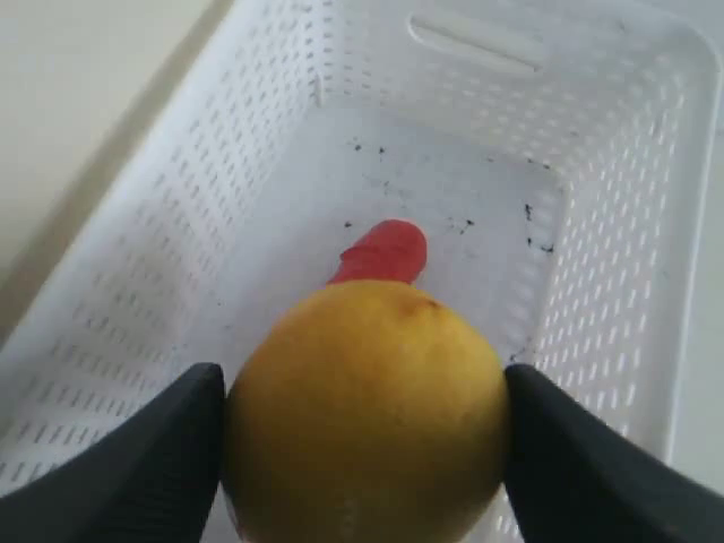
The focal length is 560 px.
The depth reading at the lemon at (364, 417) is 9 centimetres.
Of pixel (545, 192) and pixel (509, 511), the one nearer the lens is pixel (509, 511).
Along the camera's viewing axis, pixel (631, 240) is 17 centimetres out.
